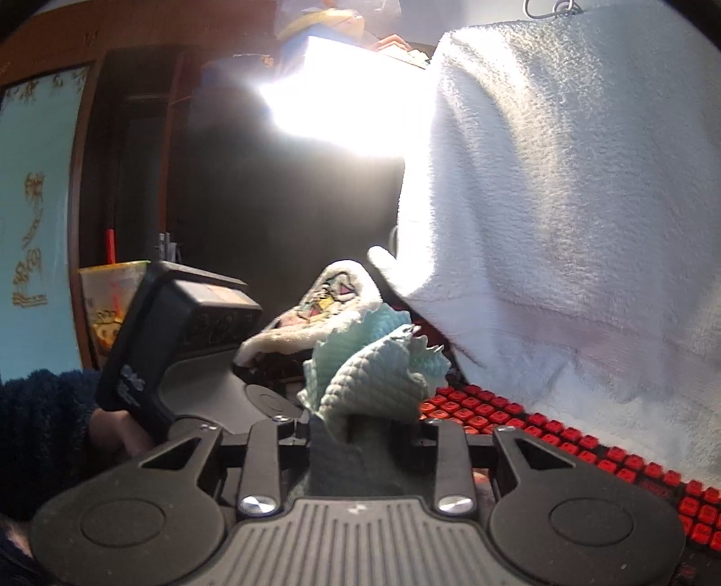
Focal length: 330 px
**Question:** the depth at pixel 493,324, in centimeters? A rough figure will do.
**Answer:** 35 cm

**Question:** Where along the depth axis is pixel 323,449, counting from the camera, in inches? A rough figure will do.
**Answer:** 3 in

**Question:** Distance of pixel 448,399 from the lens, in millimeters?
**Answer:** 319 mm

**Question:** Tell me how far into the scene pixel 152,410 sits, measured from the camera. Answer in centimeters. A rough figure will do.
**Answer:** 13 cm

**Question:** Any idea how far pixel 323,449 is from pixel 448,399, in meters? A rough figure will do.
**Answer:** 0.26 m

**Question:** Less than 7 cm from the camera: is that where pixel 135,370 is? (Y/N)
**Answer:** N

